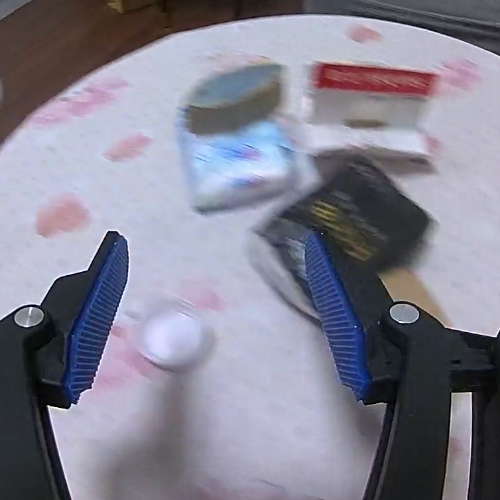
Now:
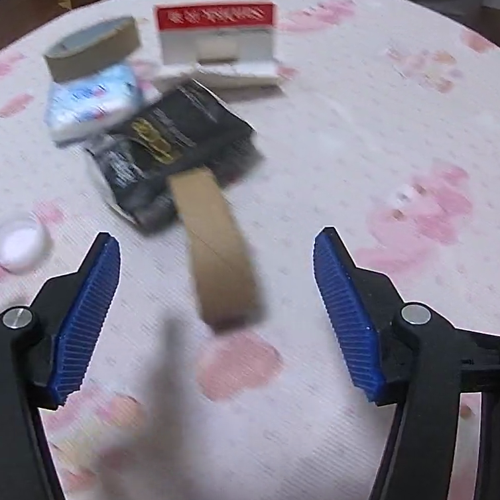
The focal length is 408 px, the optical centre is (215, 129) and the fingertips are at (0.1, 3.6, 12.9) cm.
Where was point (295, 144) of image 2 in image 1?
[455, 229]
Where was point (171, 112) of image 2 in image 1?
[353, 196]
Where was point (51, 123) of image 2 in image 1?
[196, 185]
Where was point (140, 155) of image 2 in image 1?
[330, 247]
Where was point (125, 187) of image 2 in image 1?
[319, 285]
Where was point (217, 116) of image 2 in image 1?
[393, 200]
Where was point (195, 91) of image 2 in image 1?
[367, 170]
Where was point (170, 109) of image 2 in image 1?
[350, 191]
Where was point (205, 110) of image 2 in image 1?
[381, 193]
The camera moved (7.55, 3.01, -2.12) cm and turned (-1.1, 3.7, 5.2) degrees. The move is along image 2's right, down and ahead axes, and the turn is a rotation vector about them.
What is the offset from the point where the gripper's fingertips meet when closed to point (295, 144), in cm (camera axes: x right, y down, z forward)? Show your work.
Match in image 1: (455, 229)
Lens distortion: too large to triangulate
Estimated depth: about 21.1 cm
Right of the camera = (x - centre x) * depth / focal length = (295 - 215) * 21.1 / 408 = 4.1 cm
Down from the camera = (y - centre y) * depth / focal length = (144 - 129) * 21.1 / 408 = 0.8 cm
Offset = (right, down, depth) - fingertips = (4.1, 0.8, 21.1) - (0.1, 3.6, 12.9) = (4.0, -2.8, 8.2) cm
If I closed now, would that point be between the fingertips? no
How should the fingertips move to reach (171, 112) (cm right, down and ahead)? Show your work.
Match in image 1: (353, 196)
Lens distortion: small
With the camera's turn undone = (353, 196) rotated by (1.1, -3.7, -5.2) degrees = (329, 175)
Shift in x = 329 - 171 = 158 px
Pixels from centre = 329 - 215 = 114 px
Depth = (focal length * move right - pixels from centre * move ahead) / shift = (408 * 7.55 - 114 * (-2.12)) / 158 = (3080.4 - (-241.68)) / 158 = 3322.08 / 158 = 21.0 cm
Right of the camera = (x - centre x) * depth / focal length = (171 - 215) * 21.0 / 408 = -2.3 cm
Down from the camera = (y - centre y) * depth / focal length = (112 - 129) * 21.0 / 408 = -0.9 cm
Offset = (right, down, depth) - fingertips = (-2.3, -0.9, 21.0) - (0.1, 3.6, 12.9) = (-2.4, -4.5, 8.1) cm
If I closed now, would that point be between the fingertips? no
